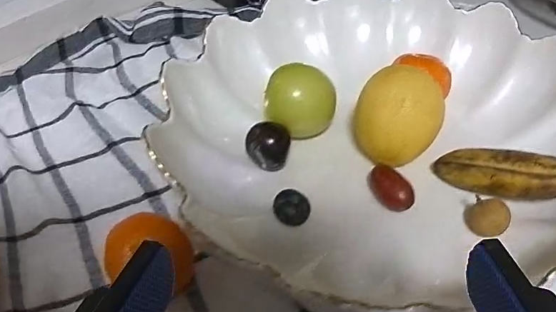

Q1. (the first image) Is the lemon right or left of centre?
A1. right

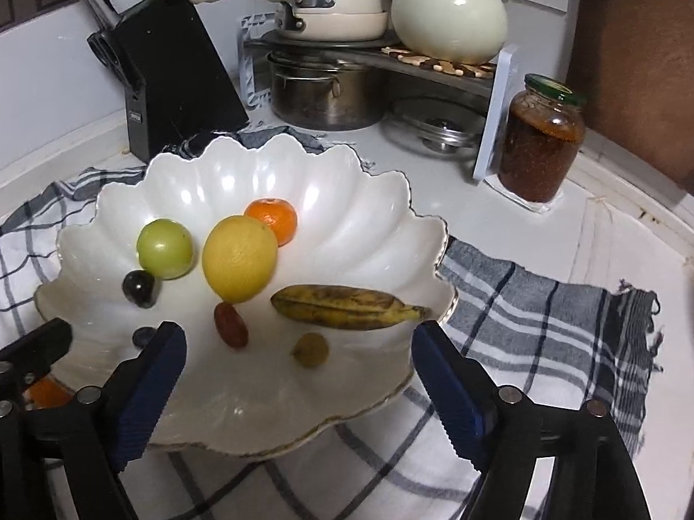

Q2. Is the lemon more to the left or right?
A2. left

